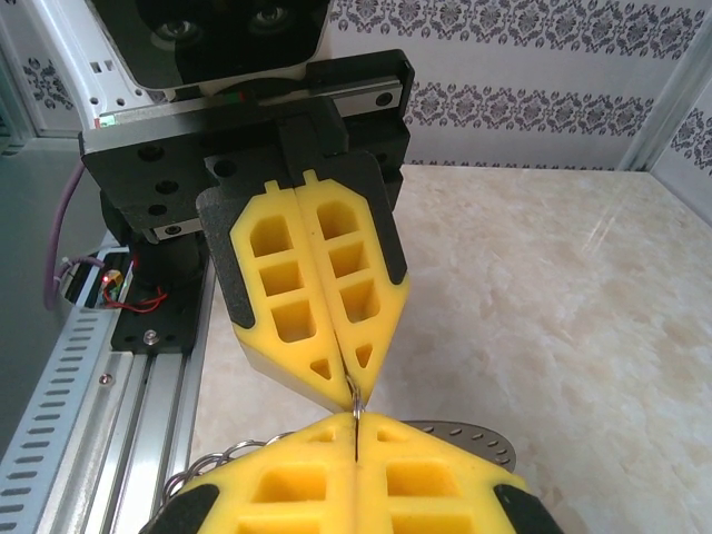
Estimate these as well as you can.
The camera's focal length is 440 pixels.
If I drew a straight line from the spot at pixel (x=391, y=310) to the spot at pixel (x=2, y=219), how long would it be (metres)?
0.558 metres
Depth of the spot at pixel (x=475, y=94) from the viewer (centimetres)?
69.6 centimetres
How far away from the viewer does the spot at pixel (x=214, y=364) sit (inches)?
15.2 inches
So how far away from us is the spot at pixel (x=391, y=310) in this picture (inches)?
4.8 inches
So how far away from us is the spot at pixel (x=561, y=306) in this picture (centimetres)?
48.9 centimetres
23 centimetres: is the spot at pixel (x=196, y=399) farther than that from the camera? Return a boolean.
true
